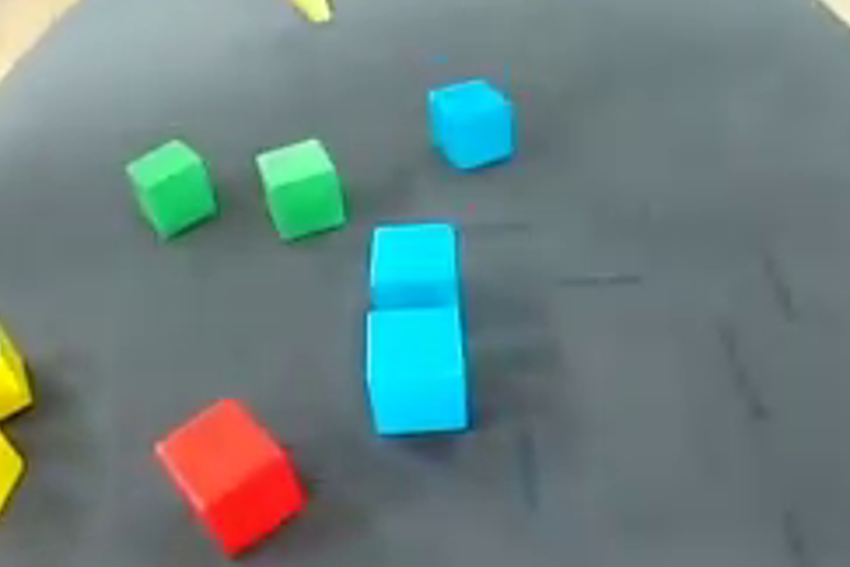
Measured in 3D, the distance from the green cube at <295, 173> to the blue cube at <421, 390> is 13.0 cm.
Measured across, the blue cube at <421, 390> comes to 2.9 cm.
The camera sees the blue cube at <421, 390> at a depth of 23.1 cm.
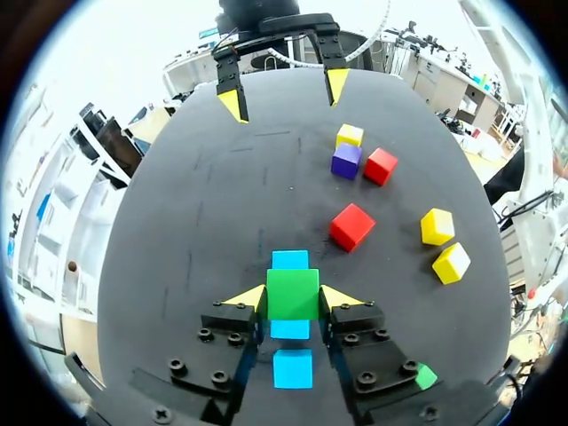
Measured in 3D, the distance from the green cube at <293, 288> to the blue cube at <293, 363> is 7.1 cm.
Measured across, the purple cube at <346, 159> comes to 3.0 cm.
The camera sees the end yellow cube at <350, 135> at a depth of 22.1 cm.
